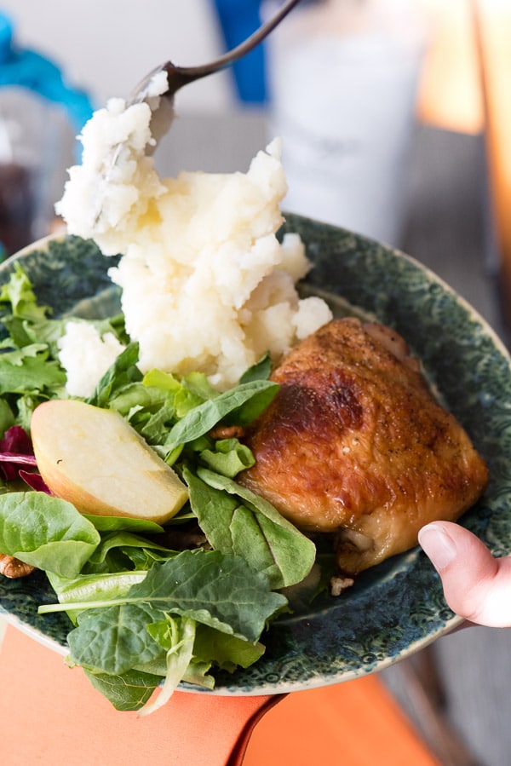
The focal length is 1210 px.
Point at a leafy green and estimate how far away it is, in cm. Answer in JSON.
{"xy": [249, 527], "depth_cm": 50.4}
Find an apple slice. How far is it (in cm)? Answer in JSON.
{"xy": [102, 463], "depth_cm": 51.0}
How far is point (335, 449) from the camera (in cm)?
52.9
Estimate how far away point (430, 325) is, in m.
0.623
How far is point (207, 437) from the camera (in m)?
0.528
